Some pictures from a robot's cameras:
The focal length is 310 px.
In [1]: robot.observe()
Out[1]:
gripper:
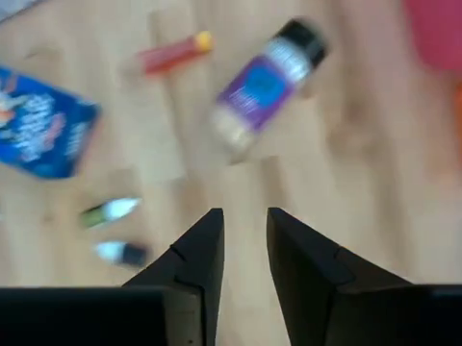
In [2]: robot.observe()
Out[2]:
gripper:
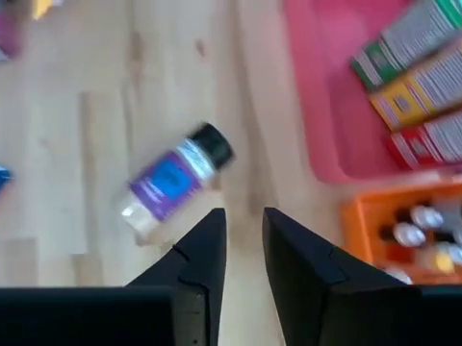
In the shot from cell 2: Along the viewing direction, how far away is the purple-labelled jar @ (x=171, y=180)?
About 10 in
